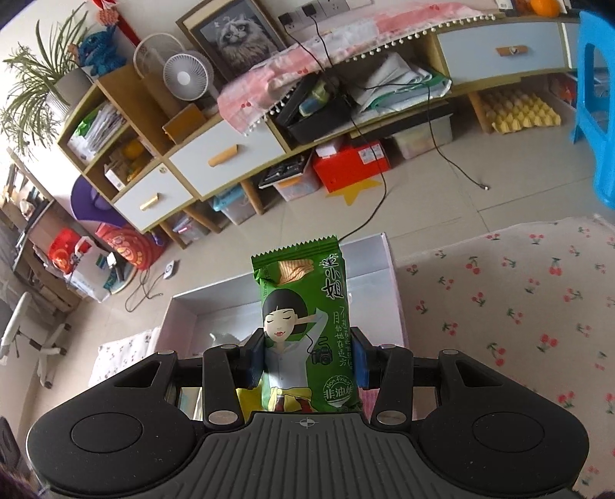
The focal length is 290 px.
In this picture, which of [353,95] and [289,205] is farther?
[289,205]

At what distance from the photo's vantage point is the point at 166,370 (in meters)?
0.073

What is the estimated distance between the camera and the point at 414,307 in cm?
21.8

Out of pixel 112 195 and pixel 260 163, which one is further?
pixel 112 195

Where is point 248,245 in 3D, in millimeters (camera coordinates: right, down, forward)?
(-210, -69, 991)

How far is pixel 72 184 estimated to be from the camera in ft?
3.871

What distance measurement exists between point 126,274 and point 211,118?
3.563 feet

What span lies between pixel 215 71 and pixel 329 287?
1.018 metres

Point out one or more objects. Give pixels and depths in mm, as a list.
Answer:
- green snack packet [306,326]: 119 mm

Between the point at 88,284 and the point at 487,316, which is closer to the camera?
the point at 487,316

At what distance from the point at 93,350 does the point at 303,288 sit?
1.666 m

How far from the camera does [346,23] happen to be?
68.4 centimetres

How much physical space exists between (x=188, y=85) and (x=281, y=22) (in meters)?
0.372

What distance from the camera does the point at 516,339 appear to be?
159 millimetres

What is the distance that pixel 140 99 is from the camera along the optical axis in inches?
29.51

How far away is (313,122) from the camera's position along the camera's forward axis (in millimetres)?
734

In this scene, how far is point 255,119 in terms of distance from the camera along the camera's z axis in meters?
0.735

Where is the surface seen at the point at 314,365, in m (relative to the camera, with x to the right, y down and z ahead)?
(0.002, 0.041, 0.113)
